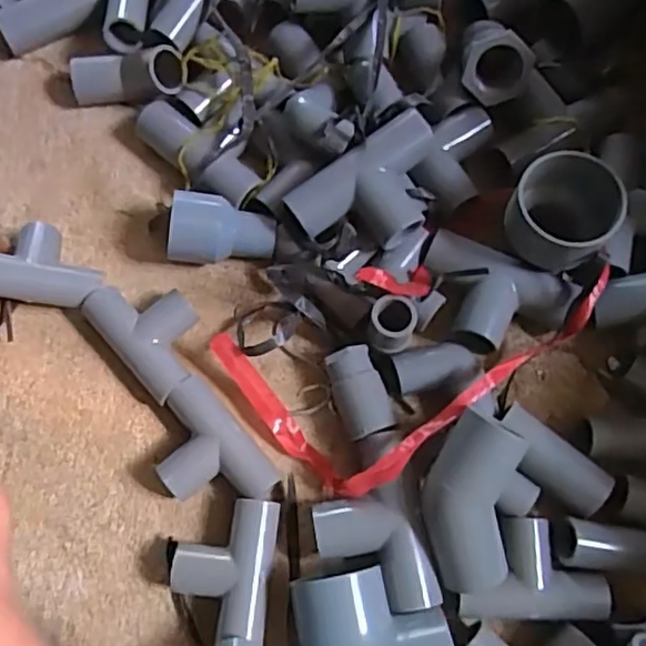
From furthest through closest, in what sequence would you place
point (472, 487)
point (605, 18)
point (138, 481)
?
point (605, 18), point (138, 481), point (472, 487)

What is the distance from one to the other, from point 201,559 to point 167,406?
10.0 centimetres

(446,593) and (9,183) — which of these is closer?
(446,593)

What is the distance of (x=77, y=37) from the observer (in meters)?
0.53

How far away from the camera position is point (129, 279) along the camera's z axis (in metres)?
0.47

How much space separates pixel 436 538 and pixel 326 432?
100 millimetres

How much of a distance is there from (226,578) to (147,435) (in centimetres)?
11.1

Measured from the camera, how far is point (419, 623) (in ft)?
1.24

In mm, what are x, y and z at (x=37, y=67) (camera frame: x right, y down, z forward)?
(-229, -205, 535)

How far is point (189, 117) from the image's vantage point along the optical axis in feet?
1.62

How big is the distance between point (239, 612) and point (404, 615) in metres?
0.09

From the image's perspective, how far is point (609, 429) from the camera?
0.42m

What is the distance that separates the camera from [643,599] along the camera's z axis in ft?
1.35

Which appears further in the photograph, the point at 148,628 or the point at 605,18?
the point at 605,18

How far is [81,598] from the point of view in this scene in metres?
0.42

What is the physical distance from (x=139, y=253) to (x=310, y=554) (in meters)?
0.24

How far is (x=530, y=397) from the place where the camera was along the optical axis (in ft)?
1.46

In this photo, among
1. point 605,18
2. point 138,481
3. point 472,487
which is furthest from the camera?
point 605,18

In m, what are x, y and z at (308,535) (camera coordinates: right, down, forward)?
(-0.010, 0.135, 0.425)

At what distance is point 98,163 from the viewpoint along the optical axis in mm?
506

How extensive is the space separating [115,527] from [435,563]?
0.20m

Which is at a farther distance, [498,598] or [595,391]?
[595,391]

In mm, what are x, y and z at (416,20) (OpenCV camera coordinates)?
(71, -230, 509)
